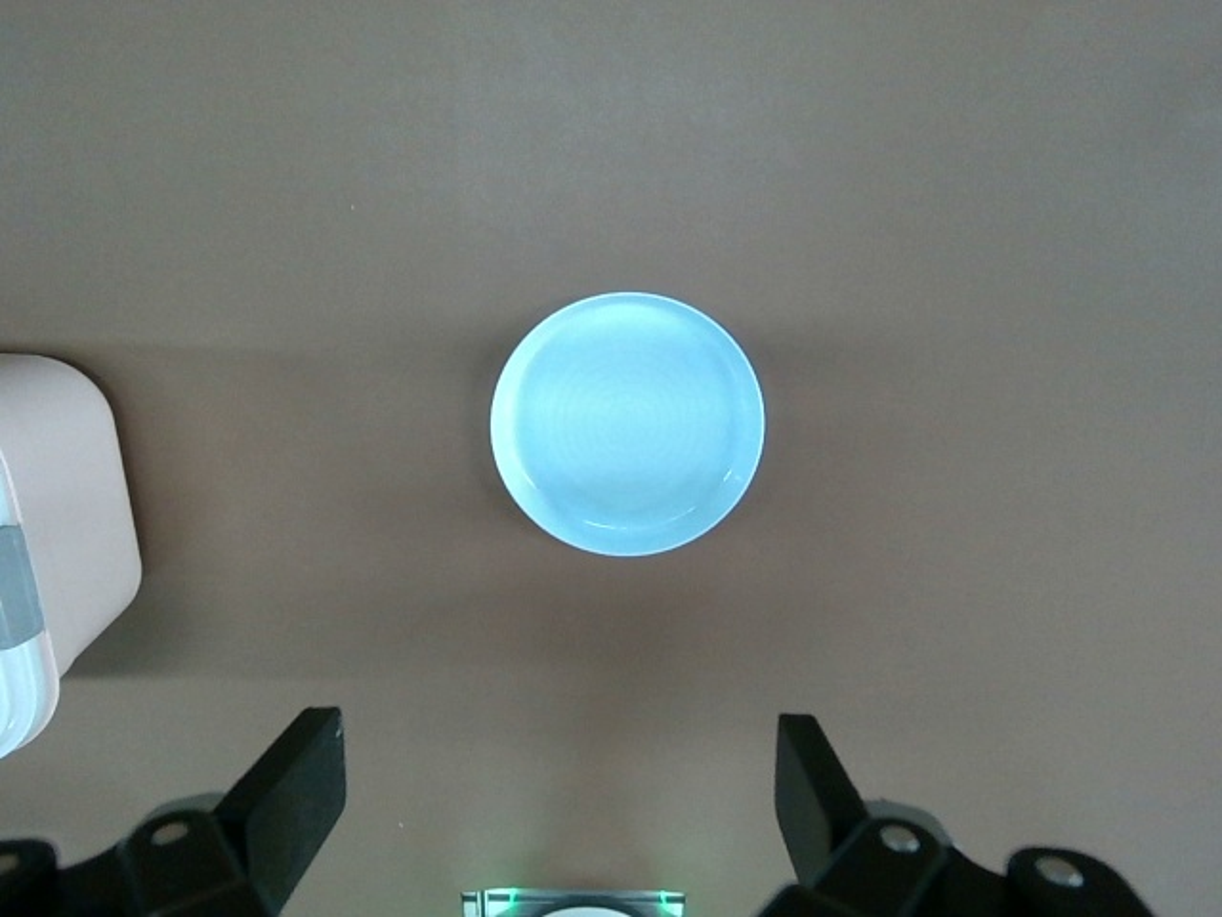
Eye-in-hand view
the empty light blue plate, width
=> about 187 mm
